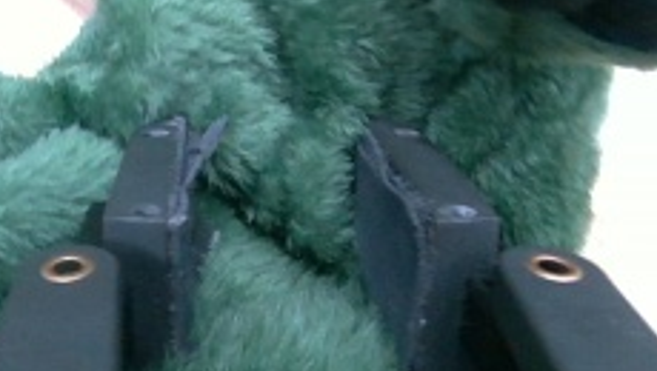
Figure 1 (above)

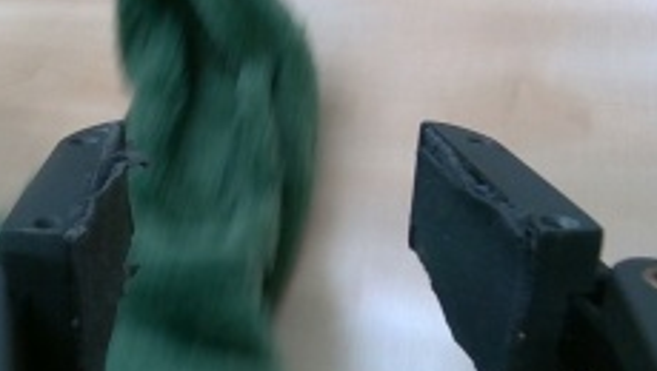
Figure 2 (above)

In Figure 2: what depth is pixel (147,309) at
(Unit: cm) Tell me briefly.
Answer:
It's 16.8 centimetres away.
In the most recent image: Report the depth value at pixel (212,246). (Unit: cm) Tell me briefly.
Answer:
Close to 17.5 centimetres.
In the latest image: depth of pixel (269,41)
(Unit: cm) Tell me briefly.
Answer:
Estimated at 19.4 centimetres.
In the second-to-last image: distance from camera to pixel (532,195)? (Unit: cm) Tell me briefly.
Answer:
It's about 10.0 centimetres away.
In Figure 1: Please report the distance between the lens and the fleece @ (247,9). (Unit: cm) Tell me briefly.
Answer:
Its depth is about 9.6 centimetres.
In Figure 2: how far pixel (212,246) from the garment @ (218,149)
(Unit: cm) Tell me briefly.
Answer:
Roughly 3.3 centimetres.
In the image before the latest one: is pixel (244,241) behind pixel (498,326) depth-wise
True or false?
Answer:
true
